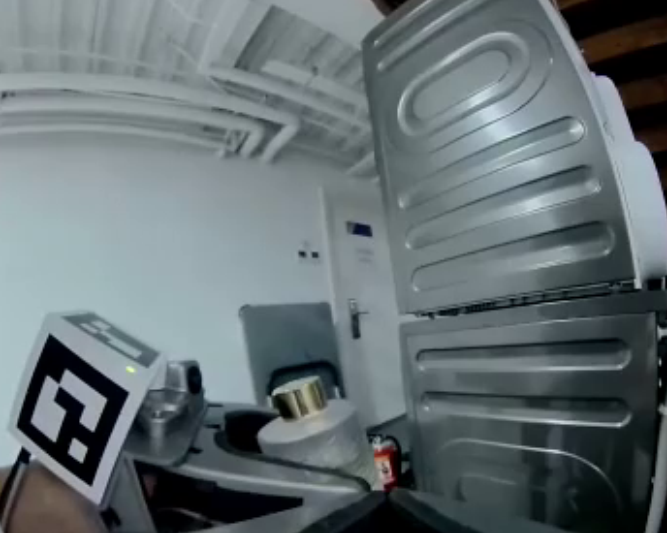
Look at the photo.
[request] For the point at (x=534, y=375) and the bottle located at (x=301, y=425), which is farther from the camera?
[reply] The point at (x=534, y=375).
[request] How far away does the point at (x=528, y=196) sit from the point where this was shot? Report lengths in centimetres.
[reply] About 42.9 cm.
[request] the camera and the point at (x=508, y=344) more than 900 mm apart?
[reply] No.
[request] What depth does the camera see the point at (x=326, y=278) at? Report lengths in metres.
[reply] About 2.313 m.
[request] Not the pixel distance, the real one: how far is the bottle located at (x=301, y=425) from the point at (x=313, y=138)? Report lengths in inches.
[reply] About 102.4 in.
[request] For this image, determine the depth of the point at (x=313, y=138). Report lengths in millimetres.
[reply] About 2476 mm.
